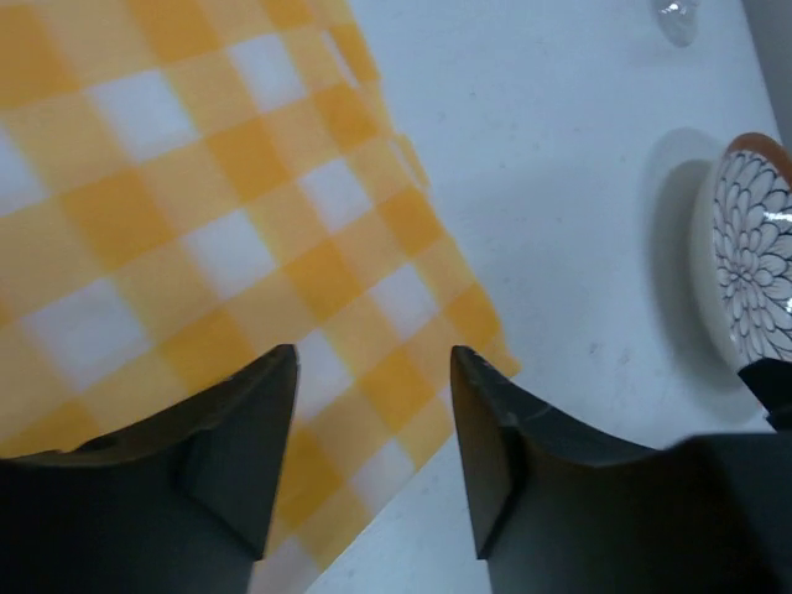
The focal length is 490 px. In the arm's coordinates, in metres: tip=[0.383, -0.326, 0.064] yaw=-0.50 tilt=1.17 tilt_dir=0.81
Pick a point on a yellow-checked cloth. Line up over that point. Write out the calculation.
Yellow-checked cloth: at (213, 198)
Where the gripper would land: (324, 367)
Error right in the image ~ -0.046 m
Error up in the image ~ 0.058 m
Image right, in the arm's axes = (cos(yaw), sin(yaw)) = (cos(-0.50), sin(-0.50)) = (0.878, -0.479)
Image up, in the arm's axes = (-sin(yaw), cos(yaw)) = (0.479, 0.878)
Move = error right * image right + error up * image up = -0.046 * (0.878, -0.479) + 0.058 * (0.479, 0.878) = (-0.013, 0.073) m
Target = tip + move = (0.383, -0.326) + (-0.013, 0.073) = (0.370, -0.253) m
Length of the move = sqrt((-0.013)**2 + 0.073**2) = 0.074 m
Already lined up (within 0.02 m)? 0.074 >= 0.02, so no
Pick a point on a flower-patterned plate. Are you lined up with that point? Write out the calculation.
Flower-patterned plate: at (740, 238)
Where the gripper would land: (324, 367)
Error right in the image ~ 0.366 m
Error up in the image ~ 0.119 m
Image right, in the arm's axes = (cos(yaw), sin(yaw)) = (cos(-0.50), sin(-0.50)) = (0.878, -0.479)
Image up, in the arm's axes = (-sin(yaw), cos(yaw)) = (0.479, 0.878)
Move = error right * image right + error up * image up = 0.366 * (0.878, -0.479) + 0.119 * (0.479, 0.878) = (0.378, -0.071) m
Target = tip + move = (0.383, -0.326) + (0.378, -0.071) = (0.761, -0.397) m
Length of the move = sqrt(0.378**2 + (-0.071)**2) = 0.385 m
Lined up (within 0.02 m)? 0.385 >= 0.02, so no
